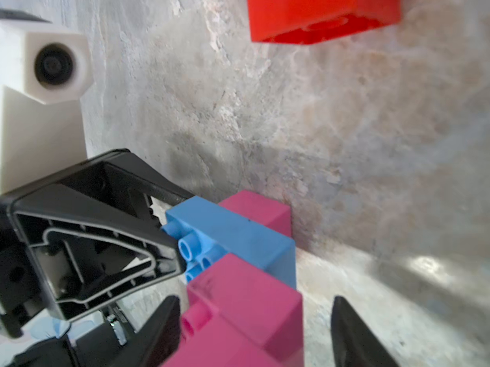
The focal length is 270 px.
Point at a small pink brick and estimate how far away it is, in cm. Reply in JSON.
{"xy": [256, 207], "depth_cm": 12.7}
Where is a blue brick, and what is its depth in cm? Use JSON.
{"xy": [211, 232], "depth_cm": 10.8}
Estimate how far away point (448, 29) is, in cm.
7.0
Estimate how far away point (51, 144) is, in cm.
14.8
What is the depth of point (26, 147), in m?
0.136
